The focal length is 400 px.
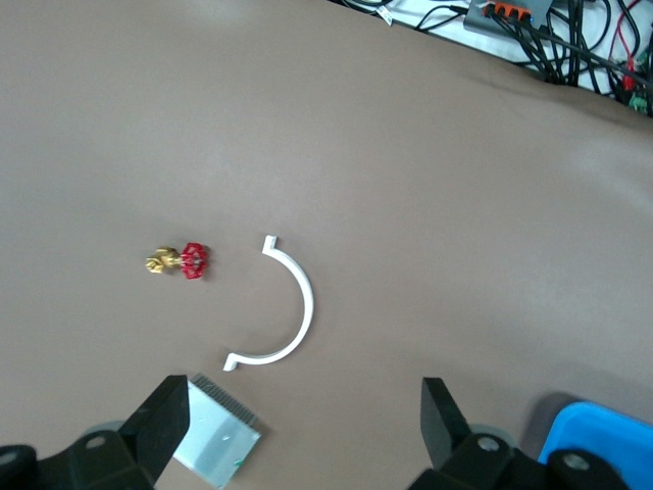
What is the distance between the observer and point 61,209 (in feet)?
1.94

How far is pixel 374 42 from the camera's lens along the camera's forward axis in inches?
21.37

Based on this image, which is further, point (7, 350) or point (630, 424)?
point (7, 350)

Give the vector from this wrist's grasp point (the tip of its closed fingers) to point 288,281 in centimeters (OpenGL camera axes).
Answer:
(-4.8, 1.7, -39.6)

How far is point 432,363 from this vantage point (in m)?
0.54

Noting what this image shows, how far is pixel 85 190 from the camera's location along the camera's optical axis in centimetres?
58.7

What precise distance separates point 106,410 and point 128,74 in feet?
1.65

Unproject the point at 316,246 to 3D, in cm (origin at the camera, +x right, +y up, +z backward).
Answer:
(-1.8, 0.4, -55.5)

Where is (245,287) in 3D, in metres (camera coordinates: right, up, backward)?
(-0.121, -0.054, -0.566)

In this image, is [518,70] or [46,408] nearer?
[518,70]

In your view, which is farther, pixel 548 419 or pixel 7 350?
pixel 7 350

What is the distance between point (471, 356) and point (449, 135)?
0.30 m

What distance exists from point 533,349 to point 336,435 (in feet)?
0.97

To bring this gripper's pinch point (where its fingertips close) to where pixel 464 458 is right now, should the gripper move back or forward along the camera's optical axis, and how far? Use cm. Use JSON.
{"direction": "back", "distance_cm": 6.6}

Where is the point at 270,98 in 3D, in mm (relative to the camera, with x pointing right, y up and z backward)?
(-83, 213, -558)

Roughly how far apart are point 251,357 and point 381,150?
1.114 feet

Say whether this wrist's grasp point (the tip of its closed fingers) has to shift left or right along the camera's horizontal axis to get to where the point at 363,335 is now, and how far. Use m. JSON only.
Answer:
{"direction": "right", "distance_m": 0.058}

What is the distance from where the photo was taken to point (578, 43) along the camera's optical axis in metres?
0.51

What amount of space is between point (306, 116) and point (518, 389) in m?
0.47

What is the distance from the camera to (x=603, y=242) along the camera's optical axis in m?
0.52

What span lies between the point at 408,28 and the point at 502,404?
0.53m

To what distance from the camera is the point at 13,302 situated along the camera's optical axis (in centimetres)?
60.1

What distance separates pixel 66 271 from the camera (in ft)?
1.94

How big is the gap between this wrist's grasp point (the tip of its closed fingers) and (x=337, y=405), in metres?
0.42

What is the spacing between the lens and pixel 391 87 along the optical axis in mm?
542
